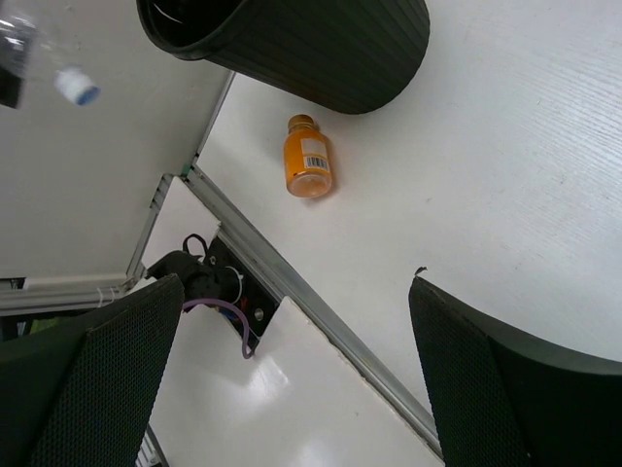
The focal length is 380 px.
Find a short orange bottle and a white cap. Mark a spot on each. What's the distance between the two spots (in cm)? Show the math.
Short orange bottle: at (305, 151), depth ≈ 51.1 cm
White cap: at (72, 83), depth ≈ 34.0 cm
Gap across the image ≈ 20.9 cm
Depth gap = 51.1 - 34.0 = 17.1 cm
Distance = sqrt(gap across the image^2 + depth gap^2) = sqrt(20.9^2 + 17.1^2) = 27.0 cm
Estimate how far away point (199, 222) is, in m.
0.743
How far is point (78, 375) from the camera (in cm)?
8.4
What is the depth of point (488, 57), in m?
0.429
